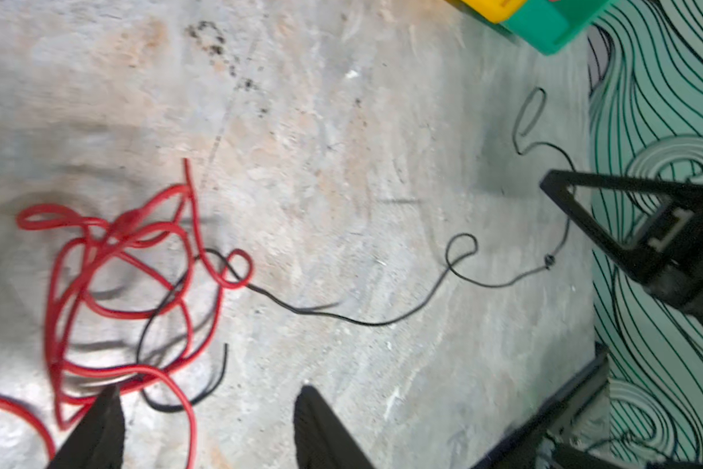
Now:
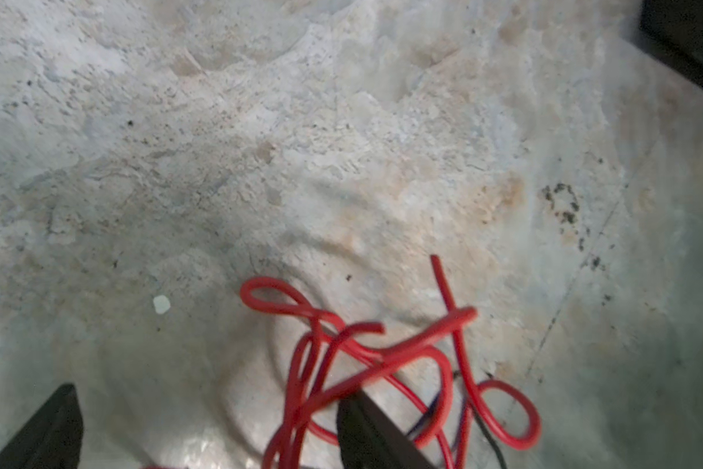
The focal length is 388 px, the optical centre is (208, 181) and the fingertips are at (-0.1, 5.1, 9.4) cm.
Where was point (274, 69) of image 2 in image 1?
out of view
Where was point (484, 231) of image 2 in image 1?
[133, 74]
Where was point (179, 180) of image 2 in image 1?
out of view
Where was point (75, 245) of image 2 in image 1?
out of view
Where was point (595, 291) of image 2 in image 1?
[252, 107]
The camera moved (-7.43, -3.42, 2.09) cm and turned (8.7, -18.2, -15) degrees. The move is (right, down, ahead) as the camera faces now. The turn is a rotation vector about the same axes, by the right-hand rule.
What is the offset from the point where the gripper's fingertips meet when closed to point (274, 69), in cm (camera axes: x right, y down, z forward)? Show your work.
In image 1: out of view, so can't triangulate
Depth ≈ 12.4 cm
Right of the camera ≈ 2.1 cm
Down from the camera ≈ -3.3 cm
Offset = (right, down, depth) − fingertips = (2.1, -3.3, 12.4) − (-0.1, 5.1, 9.4) = (2.2, -8.4, 3.0) cm
Between the fingers? no
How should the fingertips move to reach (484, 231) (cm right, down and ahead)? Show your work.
In image 1: (133, 74)
Lens distortion: small
With the camera's turn undone = (133, 74) rotated by (-8.7, 18.2, 15) degrees = (278, 136)
Shift in x = 278 − 484 = -206 px
Pixels from centre = 278 − 208 = 70 px
Depth = (focal length × move right − pixels from centre × move ahead) / shift = (388 × (-7.43) − 70 × 2.09) / (-206) = (-2882.84 − 146.3) / (-206) = -3029.14 / (-206) = 14.7 cm
Right of the camera = (x − centre x) × depth / focal length = (484 − 208) × 14.7 / 388 = 10.5 cm
Down from the camera = (y − centre y) × depth / focal length = (231 − 181) × 14.7 / 388 = 1.9 cm
Offset = (right, down, depth) − fingertips = (10.5, 1.9, 14.7) − (-0.1, 5.1, 9.4) = (10.6, -3.2, 5.3) cm
Between the fingers? no
